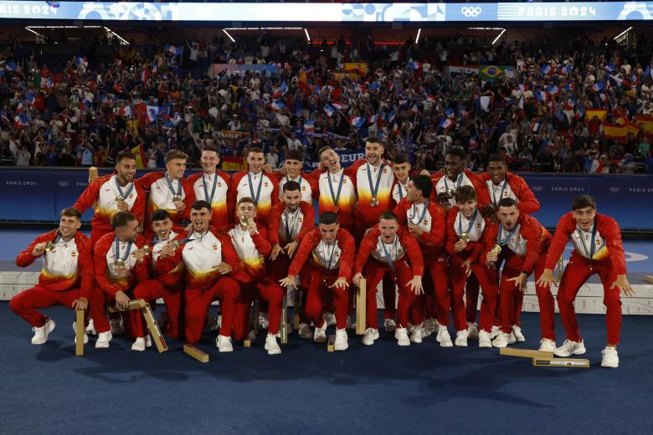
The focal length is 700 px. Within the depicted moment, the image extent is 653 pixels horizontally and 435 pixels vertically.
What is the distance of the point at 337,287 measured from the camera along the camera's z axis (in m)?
7.33

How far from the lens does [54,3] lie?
2380cm

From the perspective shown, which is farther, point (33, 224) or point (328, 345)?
point (33, 224)

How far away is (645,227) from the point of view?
14523 millimetres

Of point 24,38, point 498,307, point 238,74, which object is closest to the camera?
point 498,307

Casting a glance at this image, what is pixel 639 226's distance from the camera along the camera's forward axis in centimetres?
1453

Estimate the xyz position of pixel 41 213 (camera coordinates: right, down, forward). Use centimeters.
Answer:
(-615, -8, 1510)

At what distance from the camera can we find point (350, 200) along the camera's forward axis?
27.8ft

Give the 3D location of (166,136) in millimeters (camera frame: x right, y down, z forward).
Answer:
(-4212, -2123, 18406)

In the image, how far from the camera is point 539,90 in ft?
66.5

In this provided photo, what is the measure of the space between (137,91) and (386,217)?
1571 centimetres

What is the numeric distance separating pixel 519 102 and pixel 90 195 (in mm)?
14464

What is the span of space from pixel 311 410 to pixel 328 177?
3.70 metres

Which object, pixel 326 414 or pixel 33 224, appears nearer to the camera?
pixel 326 414

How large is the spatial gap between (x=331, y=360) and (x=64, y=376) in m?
2.46

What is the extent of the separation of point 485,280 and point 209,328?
3152 mm

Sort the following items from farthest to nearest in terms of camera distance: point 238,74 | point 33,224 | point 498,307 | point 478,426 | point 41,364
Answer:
point 238,74, point 33,224, point 498,307, point 41,364, point 478,426

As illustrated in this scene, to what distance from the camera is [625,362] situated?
681 centimetres

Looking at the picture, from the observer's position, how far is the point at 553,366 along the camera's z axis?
6695 mm

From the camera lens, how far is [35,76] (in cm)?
2270

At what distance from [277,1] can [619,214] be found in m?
14.6

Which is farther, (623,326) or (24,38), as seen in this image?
(24,38)

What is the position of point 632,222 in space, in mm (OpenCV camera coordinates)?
(6344, 113, 14523)
